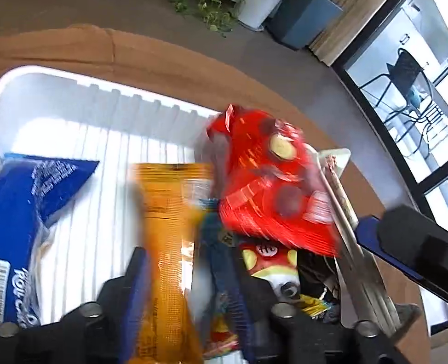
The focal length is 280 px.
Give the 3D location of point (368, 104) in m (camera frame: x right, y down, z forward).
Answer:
(1.366, -0.723, 2.337)

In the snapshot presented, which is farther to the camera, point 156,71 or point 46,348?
point 156,71

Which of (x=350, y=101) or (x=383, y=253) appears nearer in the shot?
(x=383, y=253)

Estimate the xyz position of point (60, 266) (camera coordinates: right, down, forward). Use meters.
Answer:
(-0.093, 0.049, 0.138)

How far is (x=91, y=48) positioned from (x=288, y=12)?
215.2 centimetres

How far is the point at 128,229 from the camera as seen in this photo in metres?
0.175

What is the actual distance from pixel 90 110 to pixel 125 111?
28mm

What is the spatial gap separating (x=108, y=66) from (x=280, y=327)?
295 millimetres

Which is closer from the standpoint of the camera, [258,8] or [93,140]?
[93,140]

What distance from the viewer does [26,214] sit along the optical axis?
0.123m

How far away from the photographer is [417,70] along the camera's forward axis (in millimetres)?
1973

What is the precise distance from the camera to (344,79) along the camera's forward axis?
2.449 m

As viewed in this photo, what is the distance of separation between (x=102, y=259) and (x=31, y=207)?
0.053 meters

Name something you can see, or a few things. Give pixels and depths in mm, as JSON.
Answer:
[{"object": "orange packet", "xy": [165, 272], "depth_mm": 150}]

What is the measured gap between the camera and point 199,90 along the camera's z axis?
1.055 ft

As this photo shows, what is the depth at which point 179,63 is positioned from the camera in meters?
0.339

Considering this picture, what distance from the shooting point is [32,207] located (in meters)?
0.127

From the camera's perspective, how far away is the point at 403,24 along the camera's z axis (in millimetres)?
1932
